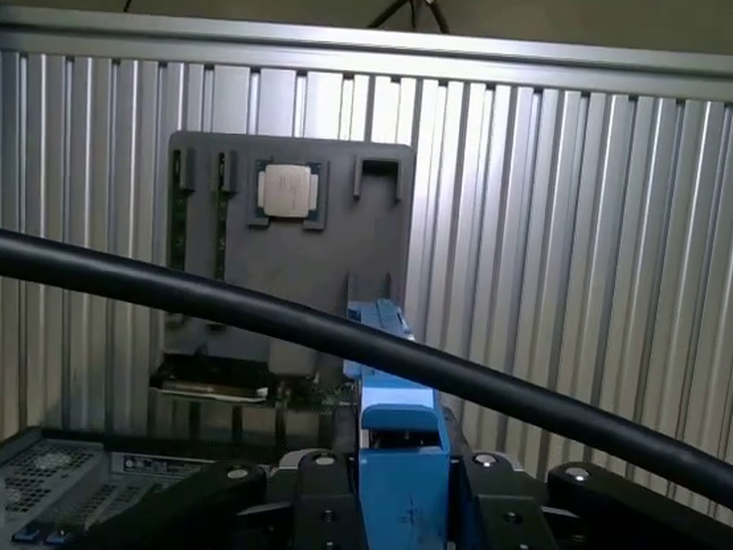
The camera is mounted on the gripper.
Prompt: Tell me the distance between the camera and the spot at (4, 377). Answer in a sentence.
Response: The distance between the camera and the spot at (4, 377) comes out to 45.6 cm.

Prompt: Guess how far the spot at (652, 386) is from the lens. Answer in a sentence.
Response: The distance between the lens and the spot at (652, 386) is 46.1 cm.

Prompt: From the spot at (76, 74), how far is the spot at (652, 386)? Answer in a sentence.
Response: The 3D distance between the spot at (76, 74) and the spot at (652, 386) comes to 56.9 cm.

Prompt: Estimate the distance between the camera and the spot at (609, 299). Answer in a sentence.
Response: In this image, the depth of the spot at (609, 299) is roughly 45.9 cm.

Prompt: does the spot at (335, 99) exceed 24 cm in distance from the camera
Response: Yes

